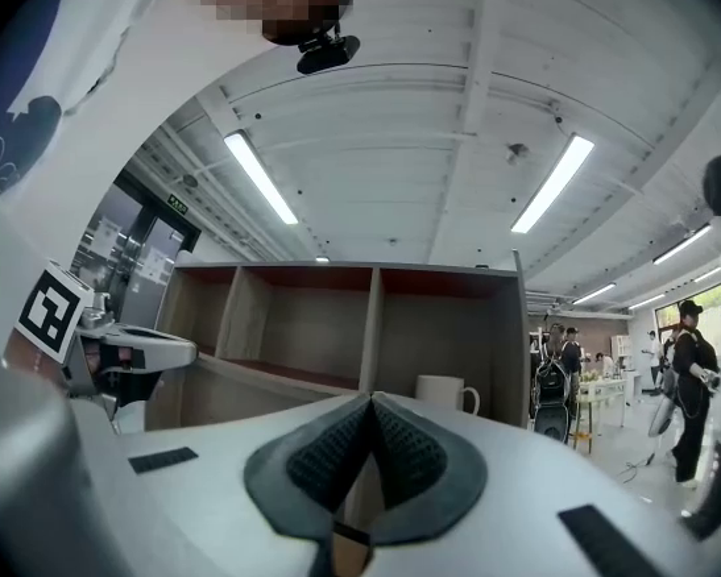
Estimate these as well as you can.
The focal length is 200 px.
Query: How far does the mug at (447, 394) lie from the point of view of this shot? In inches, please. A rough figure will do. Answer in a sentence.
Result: The camera sees the mug at (447, 394) at a depth of 11 in.
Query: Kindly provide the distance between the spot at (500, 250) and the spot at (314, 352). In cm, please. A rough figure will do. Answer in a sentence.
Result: The direct distance between the spot at (500, 250) and the spot at (314, 352) works out to 344 cm.
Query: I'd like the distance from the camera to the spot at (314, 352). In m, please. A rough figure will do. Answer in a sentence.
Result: The camera is separated from the spot at (314, 352) by 0.45 m.
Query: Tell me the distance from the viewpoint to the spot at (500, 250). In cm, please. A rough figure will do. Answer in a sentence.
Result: The distance from the camera to the spot at (500, 250) is 280 cm.
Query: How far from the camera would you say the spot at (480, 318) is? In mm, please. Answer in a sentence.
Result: The distance from the camera to the spot at (480, 318) is 388 mm.
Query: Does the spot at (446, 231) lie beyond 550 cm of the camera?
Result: No
